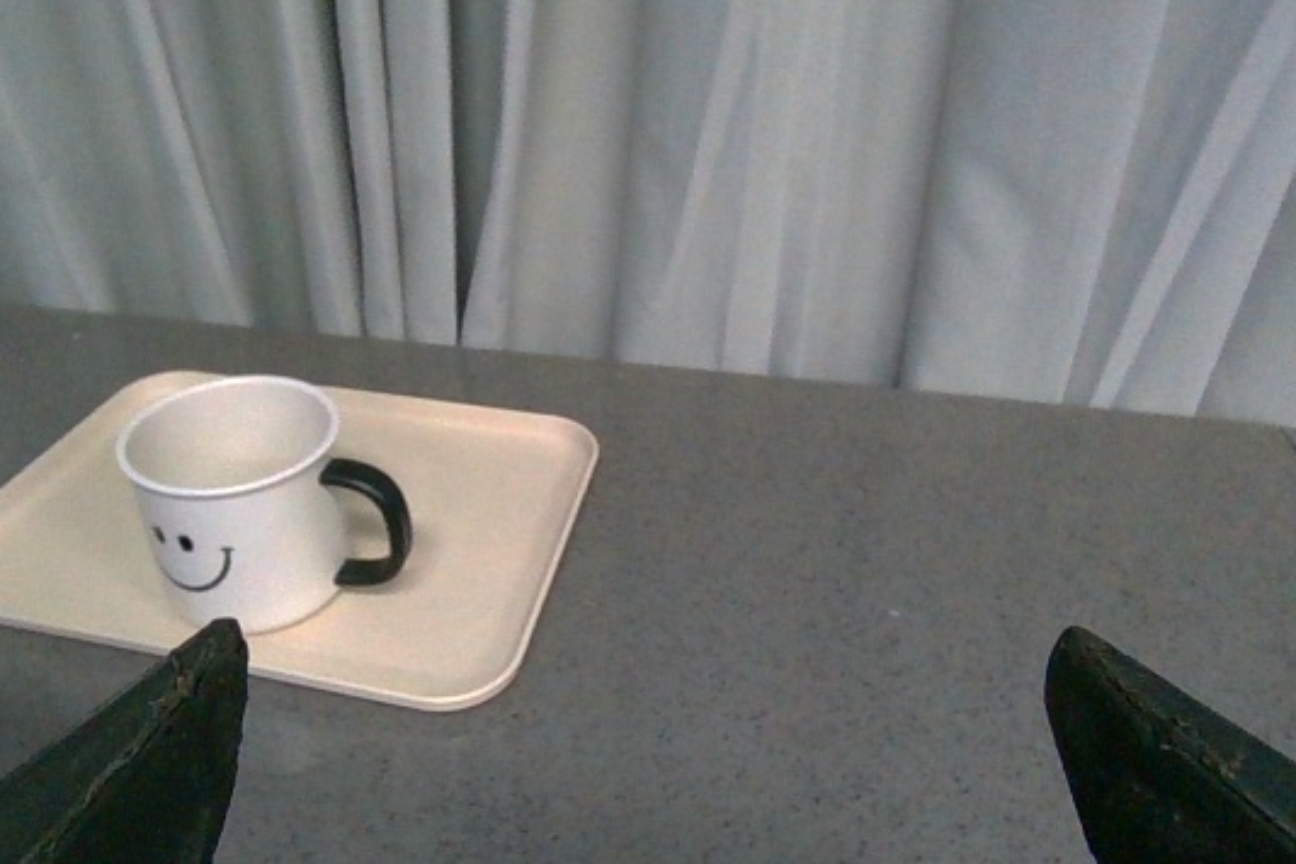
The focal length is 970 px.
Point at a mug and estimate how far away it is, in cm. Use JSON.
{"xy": [253, 498], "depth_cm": 39.4}
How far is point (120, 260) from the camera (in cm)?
74.7
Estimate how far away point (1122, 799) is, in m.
0.086
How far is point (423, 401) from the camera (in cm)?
61.1
